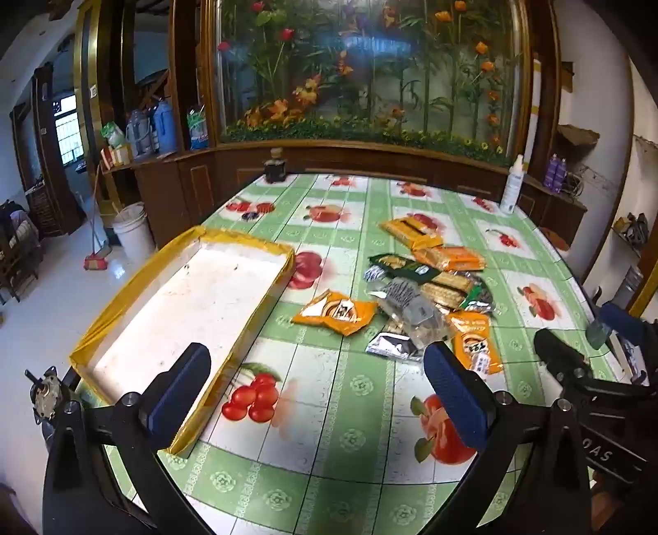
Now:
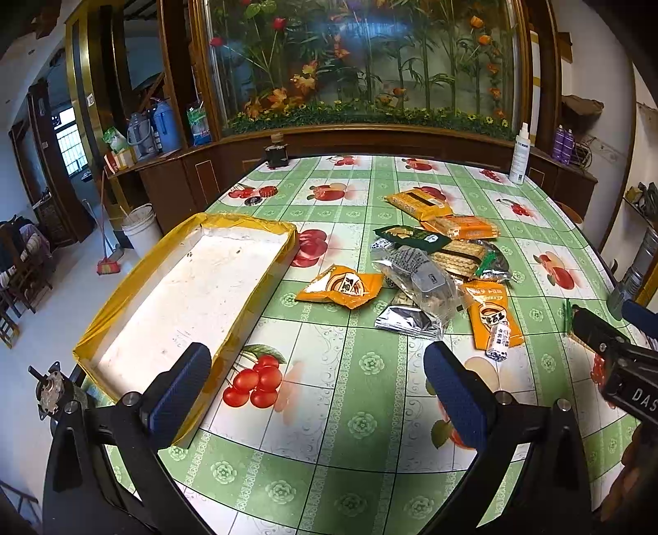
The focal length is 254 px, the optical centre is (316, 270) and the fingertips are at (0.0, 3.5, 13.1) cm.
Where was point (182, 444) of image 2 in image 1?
[181, 454]
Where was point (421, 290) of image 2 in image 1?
[411, 321]
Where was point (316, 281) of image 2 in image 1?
[311, 305]
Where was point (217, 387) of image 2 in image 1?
[216, 401]
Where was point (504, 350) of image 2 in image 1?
[484, 377]
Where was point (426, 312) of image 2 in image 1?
[414, 341]
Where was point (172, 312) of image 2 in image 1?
[169, 324]
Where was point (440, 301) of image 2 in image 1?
[427, 330]
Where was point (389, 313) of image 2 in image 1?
[379, 340]
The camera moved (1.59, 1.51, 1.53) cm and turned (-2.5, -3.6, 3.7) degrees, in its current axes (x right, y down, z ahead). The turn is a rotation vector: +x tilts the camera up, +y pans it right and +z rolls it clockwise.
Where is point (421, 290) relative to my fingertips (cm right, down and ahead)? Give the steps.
Match in image 1: (411, 321)
Lens distortion: too large to triangulate
Depth ≈ 19.8 cm
Right of the camera ≈ 8.7 cm
Down from the camera ≈ 1.7 cm
Offset = (right, down, depth) - fingertips = (8.7, 1.7, 19.8) - (0.0, 3.5, 13.1) = (8.7, -1.8, 6.7) cm
Between the fingers? no
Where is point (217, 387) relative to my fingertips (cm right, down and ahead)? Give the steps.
Match in image 1: (216, 401)
Lens distortion: large, but it mostly cancels out here
Corrected for the turn = (216, 401) rotated by (2.5, 3.6, -3.7) degrees = (244, 390)
Shift in x = 244 - 217 = 27 px
Pixels from centre = 244 - 316 = -72 px
Depth = (focal length · move right - pixels from centre · move ahead) / shift = (254 · 1.59 - (-72) · 1.53) / 27 = (403.86 - (-110.16)) / 27 = 514.02 / 27 = 19.0 cm
Right of the camera ≈ -8.5 cm
Down from the camera ≈ 10.1 cm
Offset = (right, down, depth) - fingertips = (-8.5, 10.1, 19.0) - (0.0, 3.5, 13.1) = (-8.5, 6.6, 5.9) cm
Between the fingers? no
